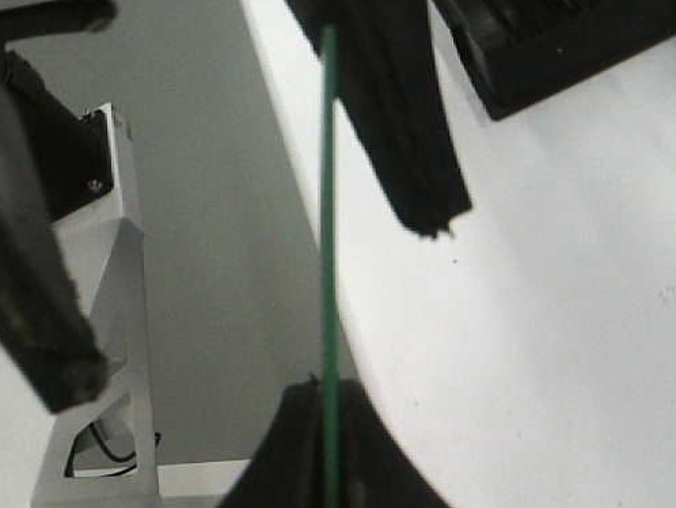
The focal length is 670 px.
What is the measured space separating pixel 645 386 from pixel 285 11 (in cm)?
32.6

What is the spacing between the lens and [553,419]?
10.28 inches

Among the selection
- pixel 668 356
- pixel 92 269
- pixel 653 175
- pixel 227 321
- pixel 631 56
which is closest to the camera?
pixel 668 356

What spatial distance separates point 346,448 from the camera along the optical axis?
0.09m

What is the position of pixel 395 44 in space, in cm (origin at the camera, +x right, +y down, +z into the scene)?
(0.9, -3.3, 10.7)

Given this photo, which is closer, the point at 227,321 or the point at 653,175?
the point at 653,175

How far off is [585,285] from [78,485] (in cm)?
38.0

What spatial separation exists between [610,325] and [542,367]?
0.03 m

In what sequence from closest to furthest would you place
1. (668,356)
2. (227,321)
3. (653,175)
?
(668,356), (653,175), (227,321)

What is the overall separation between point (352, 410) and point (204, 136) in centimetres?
148.7

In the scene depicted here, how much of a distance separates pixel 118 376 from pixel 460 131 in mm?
289

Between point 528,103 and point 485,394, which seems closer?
point 485,394

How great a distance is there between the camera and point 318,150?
378 mm

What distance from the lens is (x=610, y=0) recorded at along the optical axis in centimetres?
30.8

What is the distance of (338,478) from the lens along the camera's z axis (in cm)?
9.0

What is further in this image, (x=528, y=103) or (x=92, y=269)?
(x=92, y=269)

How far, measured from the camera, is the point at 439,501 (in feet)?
0.26

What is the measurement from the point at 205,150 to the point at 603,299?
131.5 centimetres

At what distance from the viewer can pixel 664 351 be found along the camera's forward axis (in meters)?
0.26

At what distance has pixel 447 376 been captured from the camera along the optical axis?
0.934 ft

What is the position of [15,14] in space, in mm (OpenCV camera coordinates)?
(-62, -46, 127)

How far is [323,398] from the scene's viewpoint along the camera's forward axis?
0.10 m

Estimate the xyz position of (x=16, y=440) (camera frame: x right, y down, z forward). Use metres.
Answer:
(-0.215, 0.125, 0.445)
